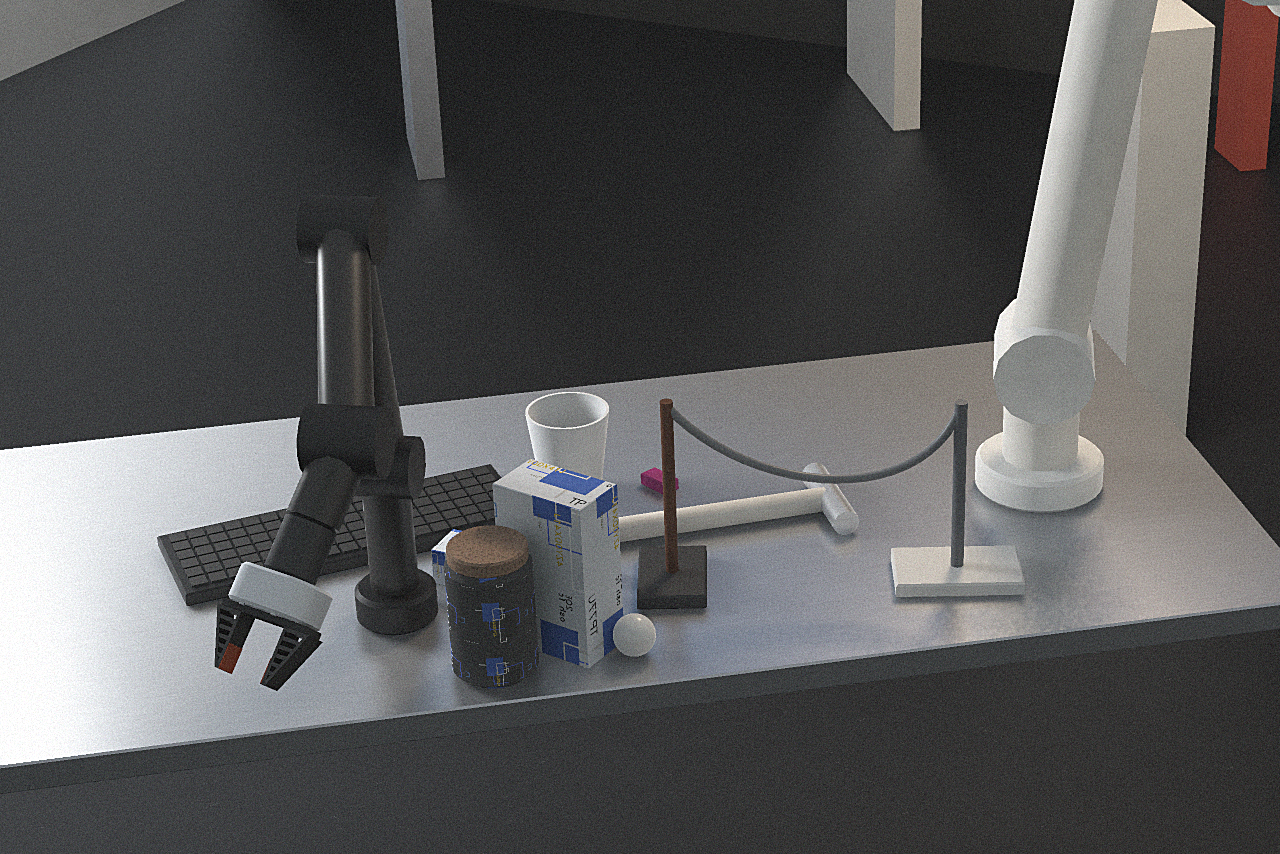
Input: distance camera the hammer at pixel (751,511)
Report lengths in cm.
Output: 243 centimetres
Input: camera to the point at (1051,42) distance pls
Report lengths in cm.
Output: 549 centimetres
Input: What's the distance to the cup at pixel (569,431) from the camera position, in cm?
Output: 244 centimetres
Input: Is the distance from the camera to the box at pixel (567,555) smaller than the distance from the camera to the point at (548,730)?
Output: Yes
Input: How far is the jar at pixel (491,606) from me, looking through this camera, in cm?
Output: 215 centimetres
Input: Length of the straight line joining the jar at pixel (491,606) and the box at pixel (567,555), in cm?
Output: 8 centimetres
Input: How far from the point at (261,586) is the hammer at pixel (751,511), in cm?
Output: 68 centimetres
